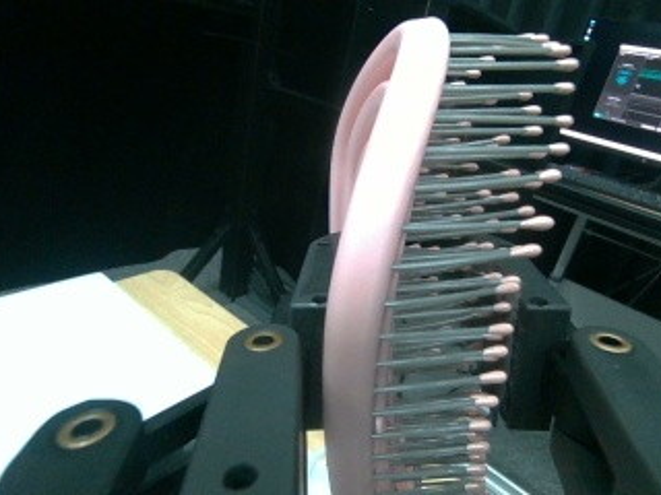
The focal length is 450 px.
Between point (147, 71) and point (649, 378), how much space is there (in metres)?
1.286

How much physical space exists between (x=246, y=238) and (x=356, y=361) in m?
1.520

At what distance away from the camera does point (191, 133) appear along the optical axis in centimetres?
132.8

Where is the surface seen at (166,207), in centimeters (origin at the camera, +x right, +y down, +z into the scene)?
(-48.4, -12.0, 137.0)

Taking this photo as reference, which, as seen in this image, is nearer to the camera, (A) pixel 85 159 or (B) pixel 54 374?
(B) pixel 54 374

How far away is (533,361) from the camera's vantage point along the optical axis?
7.9 centimetres

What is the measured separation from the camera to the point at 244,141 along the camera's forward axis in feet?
4.580

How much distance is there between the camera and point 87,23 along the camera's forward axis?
1.006m

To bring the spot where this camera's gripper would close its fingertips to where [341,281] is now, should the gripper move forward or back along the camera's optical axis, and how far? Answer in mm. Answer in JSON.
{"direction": "back", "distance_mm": 43}

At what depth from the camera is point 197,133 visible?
1344mm

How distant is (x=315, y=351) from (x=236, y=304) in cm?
158.7

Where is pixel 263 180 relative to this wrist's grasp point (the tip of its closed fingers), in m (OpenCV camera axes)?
(-0.237, -0.232, 1.403)

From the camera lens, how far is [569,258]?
4.634 ft

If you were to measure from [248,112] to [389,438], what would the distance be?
1.376m

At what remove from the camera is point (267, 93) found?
136.8 centimetres

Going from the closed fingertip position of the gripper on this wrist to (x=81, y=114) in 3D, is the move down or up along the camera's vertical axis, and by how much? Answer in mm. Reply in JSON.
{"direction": "up", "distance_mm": 317}

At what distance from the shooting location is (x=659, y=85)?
1.168 meters

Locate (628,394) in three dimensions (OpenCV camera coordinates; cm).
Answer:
(4.1, 2.0, 5.8)

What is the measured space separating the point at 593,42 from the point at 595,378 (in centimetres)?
152.9

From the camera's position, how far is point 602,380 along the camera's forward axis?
0.061 metres

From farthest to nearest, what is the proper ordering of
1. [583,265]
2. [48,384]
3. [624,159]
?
1. [583,265]
2. [624,159]
3. [48,384]

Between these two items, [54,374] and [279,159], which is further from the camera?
[279,159]

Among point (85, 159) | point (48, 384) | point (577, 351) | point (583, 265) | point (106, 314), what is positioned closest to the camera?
point (577, 351)

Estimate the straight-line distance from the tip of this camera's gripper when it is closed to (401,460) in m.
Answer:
0.044

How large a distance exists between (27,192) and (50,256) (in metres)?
0.182

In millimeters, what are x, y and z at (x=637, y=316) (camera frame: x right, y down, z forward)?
(982, 222, 1356)

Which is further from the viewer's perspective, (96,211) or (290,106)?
(290,106)
